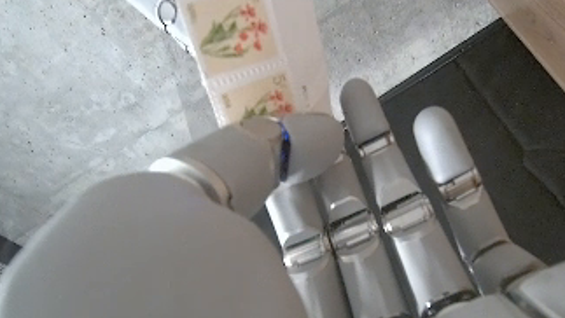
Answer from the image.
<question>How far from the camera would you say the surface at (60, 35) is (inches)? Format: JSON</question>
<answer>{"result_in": 39}</answer>
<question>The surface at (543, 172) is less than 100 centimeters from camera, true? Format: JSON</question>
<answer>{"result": true}</answer>
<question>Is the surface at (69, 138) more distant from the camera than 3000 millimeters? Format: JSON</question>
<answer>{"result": false}</answer>
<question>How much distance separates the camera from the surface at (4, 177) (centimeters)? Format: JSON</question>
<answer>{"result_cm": 123}</answer>
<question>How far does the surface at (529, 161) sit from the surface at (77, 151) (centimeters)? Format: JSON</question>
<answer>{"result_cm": 112}</answer>
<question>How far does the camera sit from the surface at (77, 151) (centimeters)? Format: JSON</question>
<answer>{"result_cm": 118}</answer>
